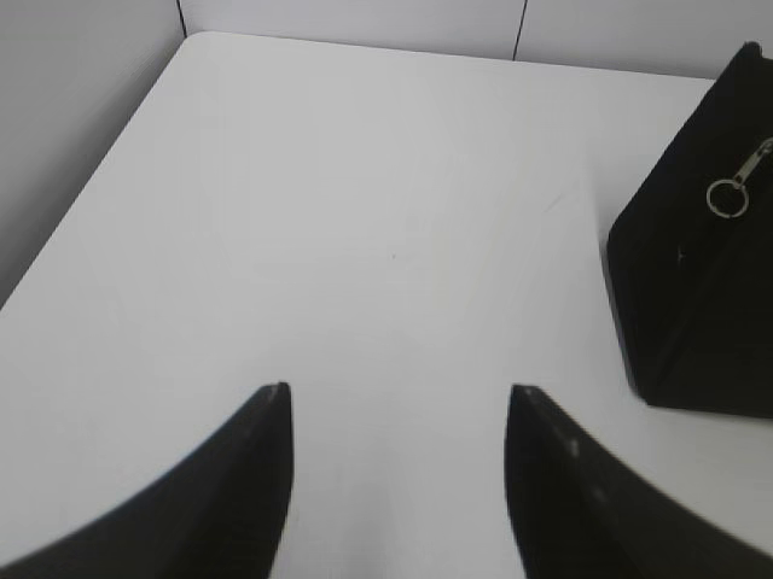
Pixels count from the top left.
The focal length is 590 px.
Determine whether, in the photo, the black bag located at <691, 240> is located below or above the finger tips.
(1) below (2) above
2
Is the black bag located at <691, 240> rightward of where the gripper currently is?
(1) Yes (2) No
1
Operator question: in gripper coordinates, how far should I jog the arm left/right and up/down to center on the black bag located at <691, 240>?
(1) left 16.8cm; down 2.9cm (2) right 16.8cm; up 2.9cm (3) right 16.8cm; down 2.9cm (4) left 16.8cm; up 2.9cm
3
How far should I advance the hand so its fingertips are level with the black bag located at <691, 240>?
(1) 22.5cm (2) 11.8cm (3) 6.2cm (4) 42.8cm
1
